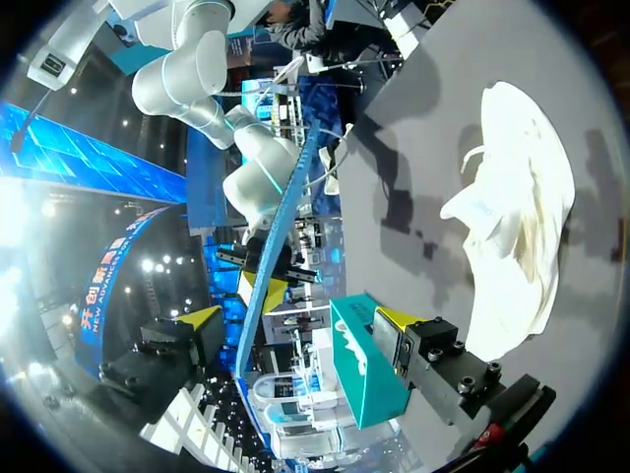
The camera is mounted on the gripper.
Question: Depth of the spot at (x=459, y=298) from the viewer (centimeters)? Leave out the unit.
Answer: 27.5

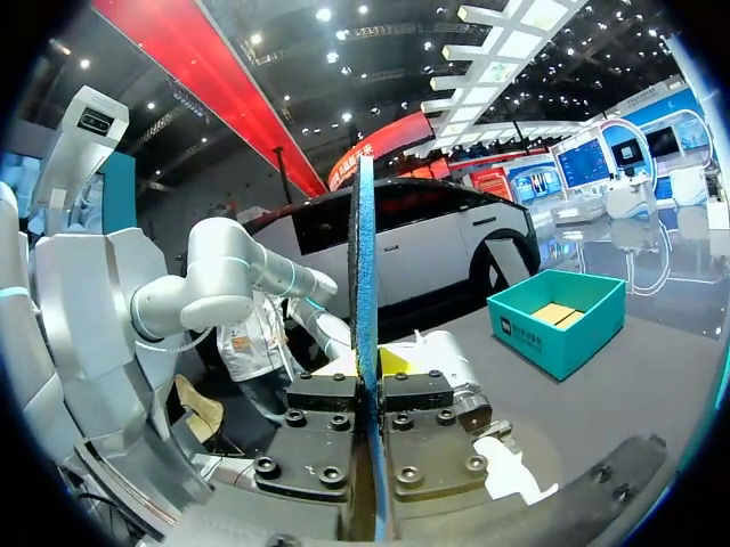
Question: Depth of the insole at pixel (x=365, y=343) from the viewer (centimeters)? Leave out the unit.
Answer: 9.5

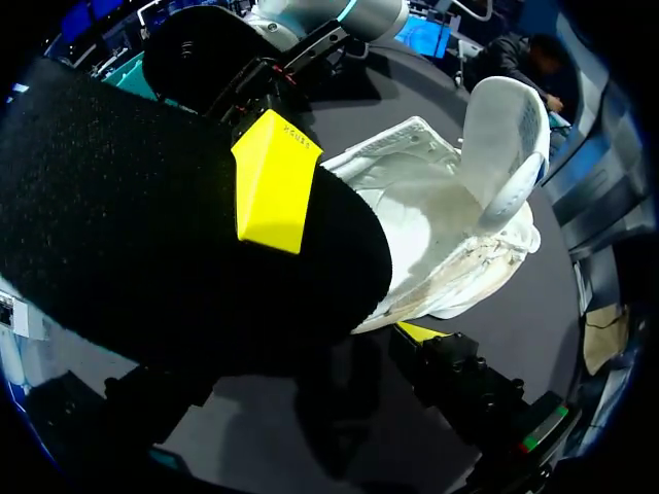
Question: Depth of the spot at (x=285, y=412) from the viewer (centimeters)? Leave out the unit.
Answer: 13.9

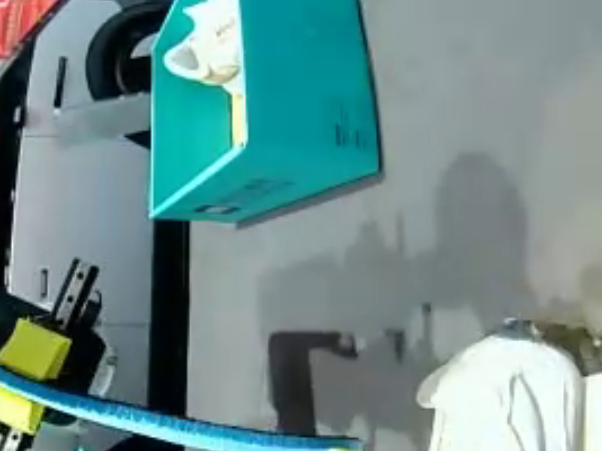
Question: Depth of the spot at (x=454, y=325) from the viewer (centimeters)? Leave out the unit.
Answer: 35.6

